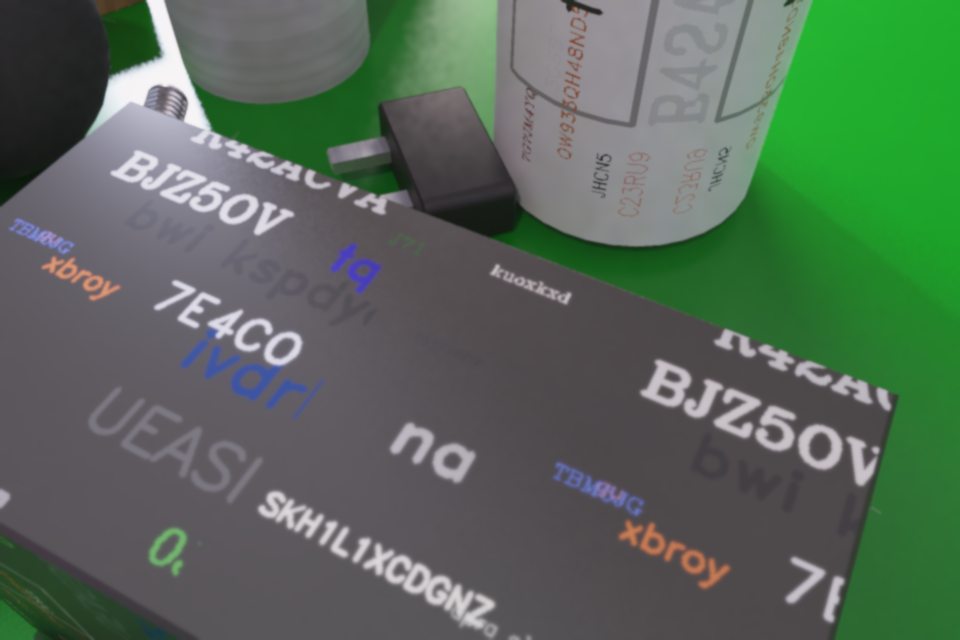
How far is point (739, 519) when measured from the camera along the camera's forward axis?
0.095 m

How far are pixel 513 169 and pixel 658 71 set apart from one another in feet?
0.176

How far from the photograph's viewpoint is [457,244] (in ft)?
0.391

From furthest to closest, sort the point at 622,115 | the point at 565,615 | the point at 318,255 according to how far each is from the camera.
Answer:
the point at 622,115 > the point at 318,255 > the point at 565,615

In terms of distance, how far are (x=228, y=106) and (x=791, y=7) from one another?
163mm

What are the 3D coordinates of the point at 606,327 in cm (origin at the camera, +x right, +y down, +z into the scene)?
(1.6, 0.1, 11.1)

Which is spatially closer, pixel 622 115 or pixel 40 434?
pixel 40 434

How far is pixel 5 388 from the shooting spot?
10.4 centimetres

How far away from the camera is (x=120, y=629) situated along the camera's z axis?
0.343 ft

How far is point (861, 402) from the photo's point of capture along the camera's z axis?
104 mm

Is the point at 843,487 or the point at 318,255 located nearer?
the point at 843,487

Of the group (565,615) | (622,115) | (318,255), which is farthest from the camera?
(622,115)

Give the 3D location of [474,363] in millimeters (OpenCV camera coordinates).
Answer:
(-1, 5, 107)

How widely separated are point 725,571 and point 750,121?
13.5cm

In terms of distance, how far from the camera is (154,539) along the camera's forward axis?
0.304 feet

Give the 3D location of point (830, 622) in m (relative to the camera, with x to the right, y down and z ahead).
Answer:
(0.035, 0.030, 0.088)

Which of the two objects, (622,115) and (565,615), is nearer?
(565,615)

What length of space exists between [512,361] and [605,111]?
0.100m

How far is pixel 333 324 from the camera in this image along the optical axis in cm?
11.1

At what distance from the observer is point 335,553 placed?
92mm

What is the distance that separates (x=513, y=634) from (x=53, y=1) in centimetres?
19.3

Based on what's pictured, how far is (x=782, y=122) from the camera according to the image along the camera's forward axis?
0.261 metres

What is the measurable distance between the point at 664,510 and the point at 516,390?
22 millimetres
